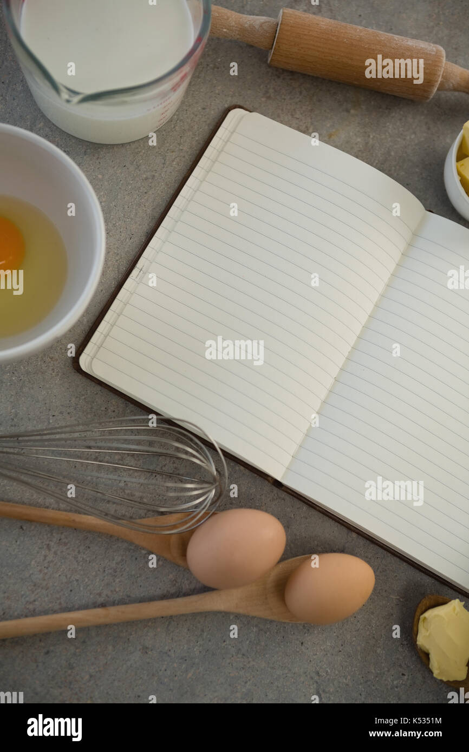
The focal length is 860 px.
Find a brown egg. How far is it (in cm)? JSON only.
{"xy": [235, 547], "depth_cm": 47.8}
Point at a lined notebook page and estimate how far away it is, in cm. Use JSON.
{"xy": [261, 291], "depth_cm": 52.0}
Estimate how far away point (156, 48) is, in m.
0.462
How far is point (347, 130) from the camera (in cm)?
55.0
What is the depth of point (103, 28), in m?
0.458
